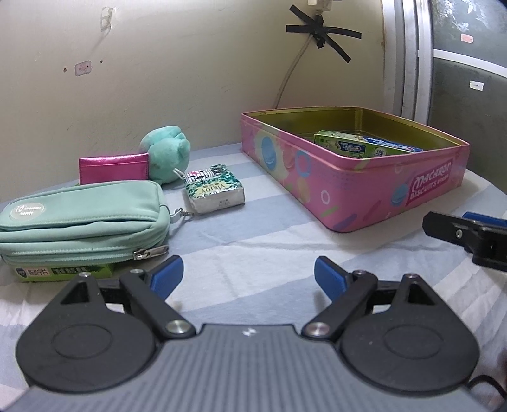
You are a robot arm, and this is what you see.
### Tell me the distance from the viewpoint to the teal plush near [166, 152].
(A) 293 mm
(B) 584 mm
(A)

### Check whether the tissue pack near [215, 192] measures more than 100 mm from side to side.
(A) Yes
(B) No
(B)

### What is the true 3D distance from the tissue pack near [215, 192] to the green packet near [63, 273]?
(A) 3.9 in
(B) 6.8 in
(B)

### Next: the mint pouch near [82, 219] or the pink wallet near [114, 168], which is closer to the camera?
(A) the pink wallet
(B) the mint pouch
(B)

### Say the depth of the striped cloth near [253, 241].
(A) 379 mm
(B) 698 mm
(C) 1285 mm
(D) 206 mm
(D)

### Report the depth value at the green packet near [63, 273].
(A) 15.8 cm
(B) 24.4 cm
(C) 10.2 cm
(A)

